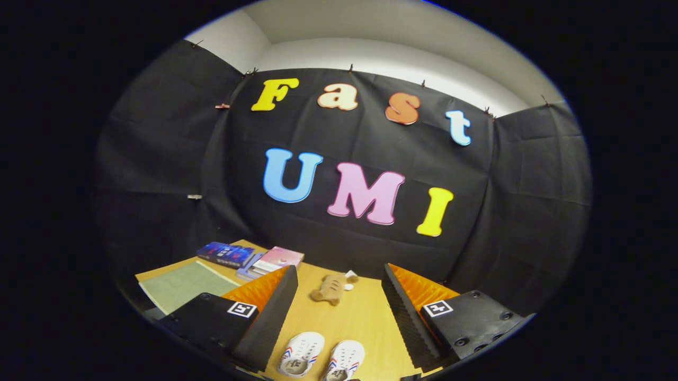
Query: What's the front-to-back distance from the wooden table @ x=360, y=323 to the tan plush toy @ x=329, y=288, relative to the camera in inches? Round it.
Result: 6 inches
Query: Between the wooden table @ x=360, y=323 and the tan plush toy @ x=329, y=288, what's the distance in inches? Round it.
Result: 8 inches
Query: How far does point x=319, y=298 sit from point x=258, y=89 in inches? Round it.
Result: 63 inches
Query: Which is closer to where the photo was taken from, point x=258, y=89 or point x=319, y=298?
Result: point x=319, y=298
